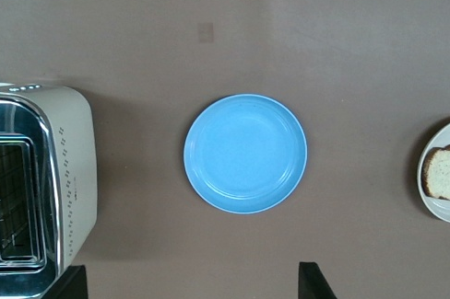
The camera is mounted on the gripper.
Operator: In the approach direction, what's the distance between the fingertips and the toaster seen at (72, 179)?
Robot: 28.1 cm
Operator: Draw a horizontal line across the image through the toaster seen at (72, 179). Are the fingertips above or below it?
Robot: Below
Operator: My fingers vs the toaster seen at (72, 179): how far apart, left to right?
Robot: Left 17.2 cm
